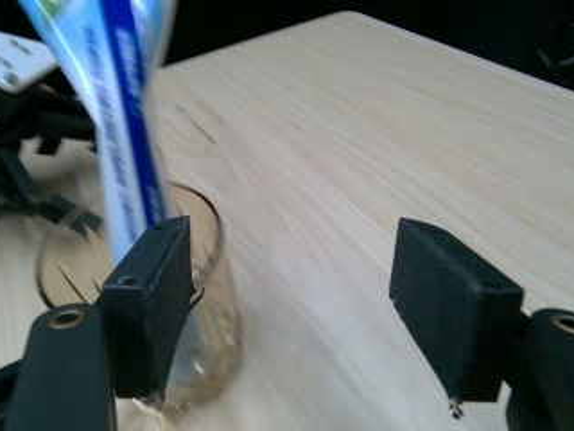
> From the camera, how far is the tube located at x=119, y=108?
Around 12.8 centimeters
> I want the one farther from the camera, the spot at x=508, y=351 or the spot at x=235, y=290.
The spot at x=235, y=290
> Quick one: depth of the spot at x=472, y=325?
Around 7.5 centimeters
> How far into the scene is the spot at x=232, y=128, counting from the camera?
Around 39.6 centimeters
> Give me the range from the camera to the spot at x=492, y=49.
Around 129.4 centimeters
